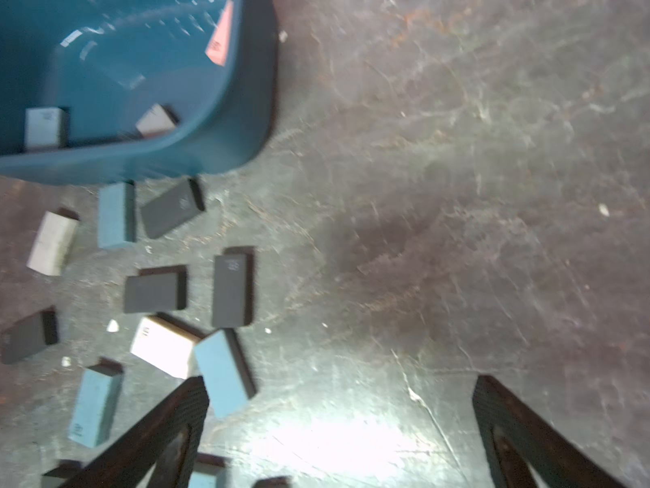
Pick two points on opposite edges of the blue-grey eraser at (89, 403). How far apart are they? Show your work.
Physical size: about 2.7 cm
Edge pixels: (76, 400), (114, 410)
Apparent size = sqrt((114 - 76)^2 + (410 - 400)^2) = 39 px
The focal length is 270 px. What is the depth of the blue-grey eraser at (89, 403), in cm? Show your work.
Distance = focal length * physical size / apparent size = 270 * 2.7 / 39 = 18.7 cm
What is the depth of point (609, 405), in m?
0.135
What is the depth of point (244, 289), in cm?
17.7
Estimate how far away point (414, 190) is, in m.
0.171
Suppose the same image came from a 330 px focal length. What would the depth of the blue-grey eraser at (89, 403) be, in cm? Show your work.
Distance = focal length * physical size / apparent size = 330 * 2.7 / 39 = 22.8 cm
